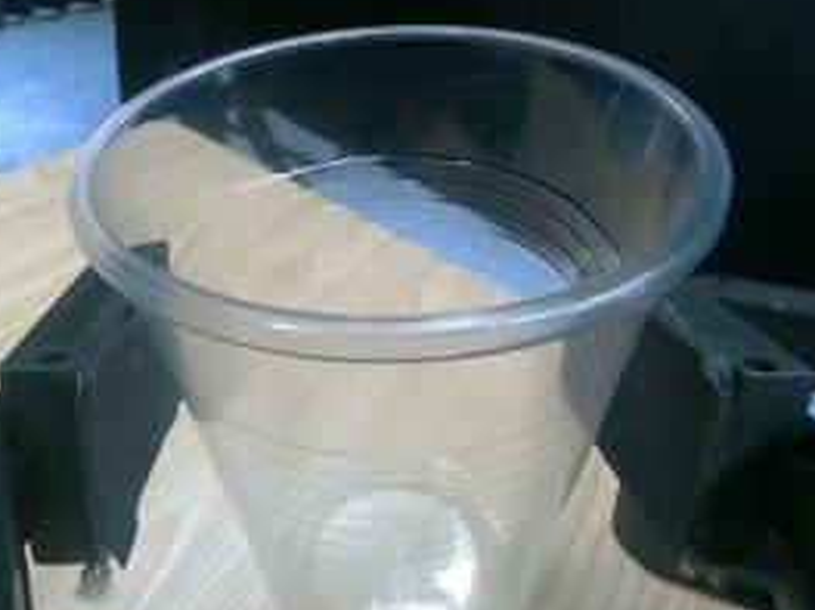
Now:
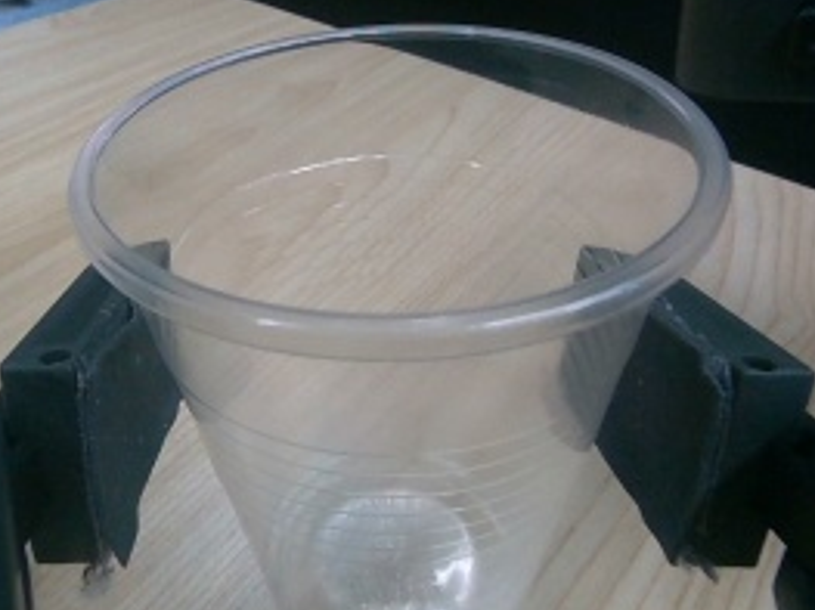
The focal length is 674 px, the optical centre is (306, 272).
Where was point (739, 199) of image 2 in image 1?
hidden
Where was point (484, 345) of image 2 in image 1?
moved
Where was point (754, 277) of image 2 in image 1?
hidden
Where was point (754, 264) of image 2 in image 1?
hidden
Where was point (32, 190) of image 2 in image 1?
hidden
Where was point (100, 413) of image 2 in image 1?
on the gripper
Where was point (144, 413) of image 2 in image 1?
on the gripper
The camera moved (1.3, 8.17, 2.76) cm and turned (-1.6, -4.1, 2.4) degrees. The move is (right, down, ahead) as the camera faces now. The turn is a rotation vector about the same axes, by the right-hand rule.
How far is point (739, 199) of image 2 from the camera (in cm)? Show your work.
Match in image 1: hidden, so can't triangulate
Depth by eye: about 28.5 cm
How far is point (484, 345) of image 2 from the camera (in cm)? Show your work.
Match in image 1: it moved, so can't triangulate
Depth by eye: about 5.9 cm
